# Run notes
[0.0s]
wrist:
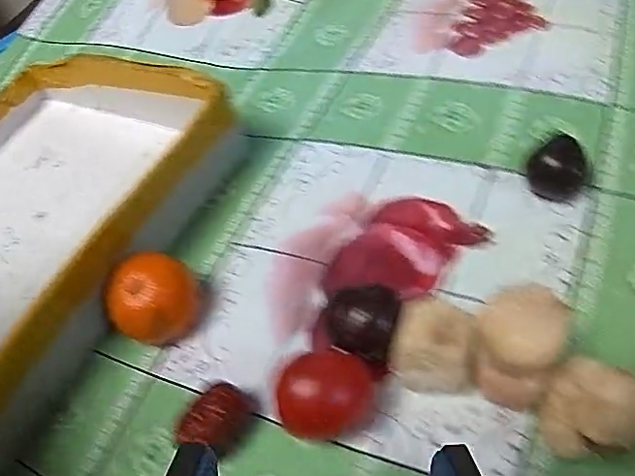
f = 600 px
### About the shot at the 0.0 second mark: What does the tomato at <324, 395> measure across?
3 cm

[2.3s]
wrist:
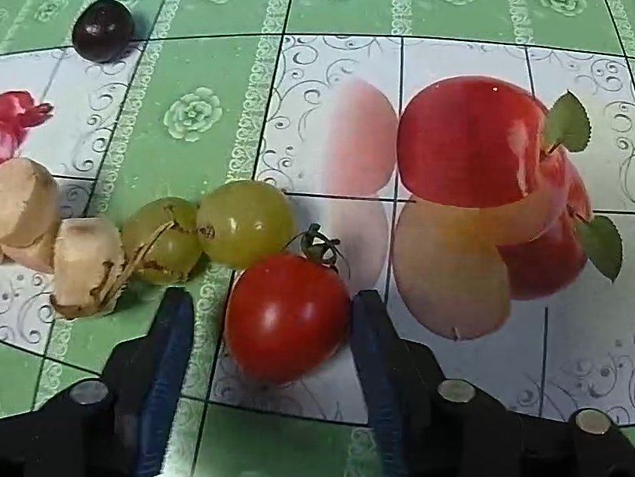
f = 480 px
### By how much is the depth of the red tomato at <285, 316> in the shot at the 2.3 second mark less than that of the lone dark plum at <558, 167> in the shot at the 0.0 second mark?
11 cm

